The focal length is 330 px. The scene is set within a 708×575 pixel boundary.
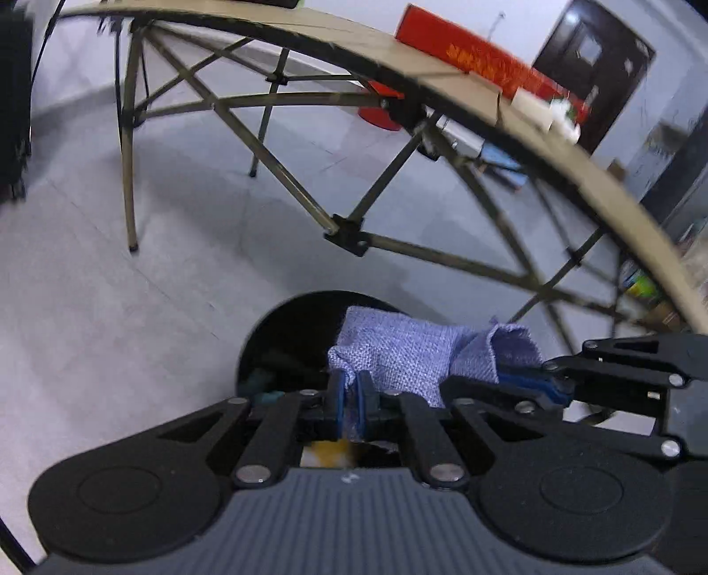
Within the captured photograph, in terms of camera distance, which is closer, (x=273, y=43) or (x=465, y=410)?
(x=465, y=410)

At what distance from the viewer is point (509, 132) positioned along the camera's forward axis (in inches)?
6.10

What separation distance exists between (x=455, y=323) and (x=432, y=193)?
2.031ft

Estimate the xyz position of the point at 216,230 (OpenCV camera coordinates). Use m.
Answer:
(-0.313, -0.155, 0.707)

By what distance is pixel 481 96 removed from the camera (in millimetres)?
241

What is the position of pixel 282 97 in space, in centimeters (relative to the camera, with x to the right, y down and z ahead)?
(-6.8, -19.7, 27.7)

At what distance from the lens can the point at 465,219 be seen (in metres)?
1.18

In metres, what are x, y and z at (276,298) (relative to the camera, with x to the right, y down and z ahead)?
(-0.152, 0.002, 0.655)

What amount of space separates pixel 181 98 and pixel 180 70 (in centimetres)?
111.8

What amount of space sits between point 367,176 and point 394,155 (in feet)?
1.01

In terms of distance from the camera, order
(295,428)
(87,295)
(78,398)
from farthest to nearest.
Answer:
(87,295), (78,398), (295,428)

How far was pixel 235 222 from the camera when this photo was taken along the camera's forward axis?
0.74 meters

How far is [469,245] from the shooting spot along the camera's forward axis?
1063 millimetres

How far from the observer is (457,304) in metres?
0.84

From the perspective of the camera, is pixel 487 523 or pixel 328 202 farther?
pixel 328 202

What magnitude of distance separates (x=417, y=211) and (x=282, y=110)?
0.77 meters

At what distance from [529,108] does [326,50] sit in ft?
0.95

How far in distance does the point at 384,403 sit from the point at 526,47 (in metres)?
1.82

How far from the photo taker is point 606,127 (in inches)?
100.11

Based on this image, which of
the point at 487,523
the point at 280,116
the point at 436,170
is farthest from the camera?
the point at 436,170

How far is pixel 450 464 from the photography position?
61 mm

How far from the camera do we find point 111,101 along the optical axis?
3.053ft

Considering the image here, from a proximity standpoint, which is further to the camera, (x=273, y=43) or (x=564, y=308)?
(x=564, y=308)
